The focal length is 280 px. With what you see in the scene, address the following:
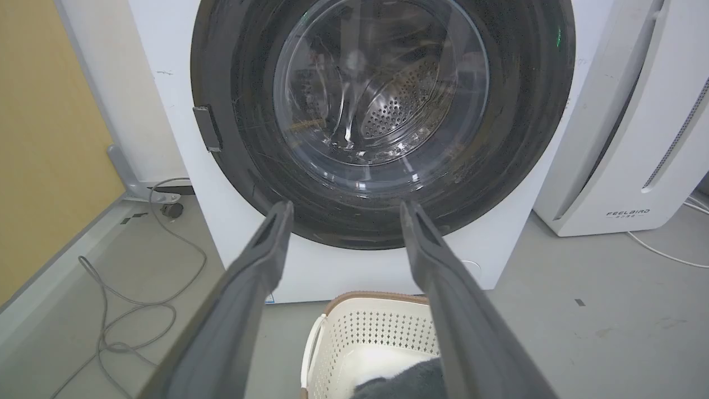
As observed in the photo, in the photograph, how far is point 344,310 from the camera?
0.53 meters

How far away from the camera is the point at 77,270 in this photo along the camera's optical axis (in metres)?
0.79

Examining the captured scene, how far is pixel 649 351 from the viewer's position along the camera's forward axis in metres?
0.56

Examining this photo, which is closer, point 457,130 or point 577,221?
point 457,130

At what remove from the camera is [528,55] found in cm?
33.8

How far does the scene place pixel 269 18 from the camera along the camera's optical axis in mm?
313

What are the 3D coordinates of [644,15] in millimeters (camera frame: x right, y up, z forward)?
(599, 378, 509)

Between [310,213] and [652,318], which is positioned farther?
[652,318]

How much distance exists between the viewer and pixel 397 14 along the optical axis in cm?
34.8

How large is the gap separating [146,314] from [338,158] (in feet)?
2.10

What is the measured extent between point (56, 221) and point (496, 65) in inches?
44.51

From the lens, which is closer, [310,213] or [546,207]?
[310,213]

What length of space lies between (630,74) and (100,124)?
1469 millimetres

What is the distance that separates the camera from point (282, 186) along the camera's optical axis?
436 millimetres

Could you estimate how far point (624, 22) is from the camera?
554 millimetres

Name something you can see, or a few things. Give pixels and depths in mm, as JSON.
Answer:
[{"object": "yellow wall panel", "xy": [46, 138], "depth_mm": 686}]

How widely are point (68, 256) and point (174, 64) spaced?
0.84m

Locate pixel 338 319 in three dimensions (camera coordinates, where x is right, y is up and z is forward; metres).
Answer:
(-0.032, -0.229, 0.524)
